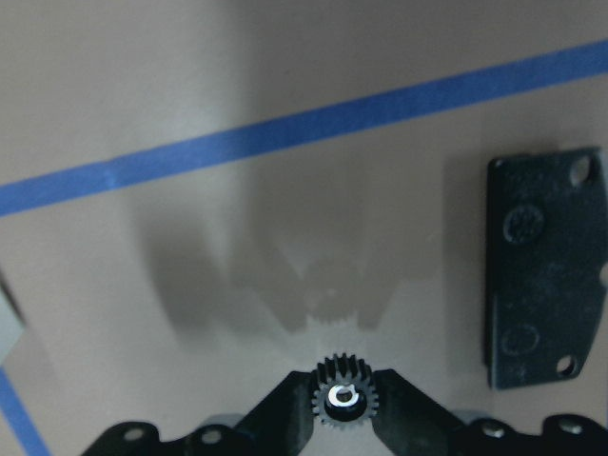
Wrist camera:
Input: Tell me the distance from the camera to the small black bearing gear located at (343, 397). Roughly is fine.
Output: 14 cm
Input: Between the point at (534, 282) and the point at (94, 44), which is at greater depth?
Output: the point at (534, 282)
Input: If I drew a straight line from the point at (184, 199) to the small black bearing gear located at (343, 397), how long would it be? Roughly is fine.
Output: 8 cm
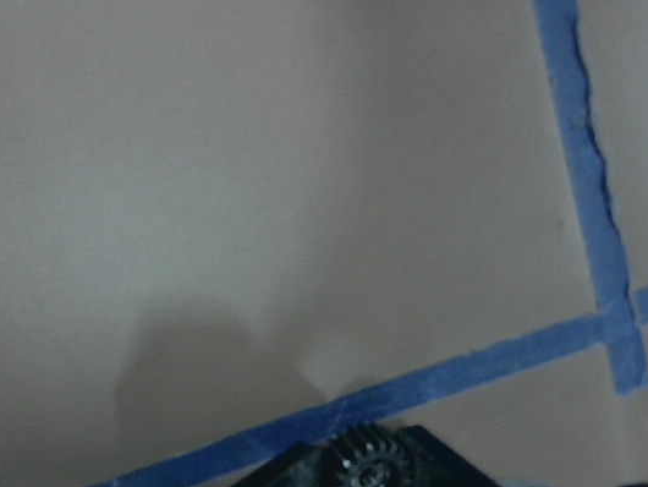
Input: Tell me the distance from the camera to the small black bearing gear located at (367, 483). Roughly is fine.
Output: 13 cm
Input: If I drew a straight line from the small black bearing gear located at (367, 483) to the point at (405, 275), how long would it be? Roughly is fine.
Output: 5 cm
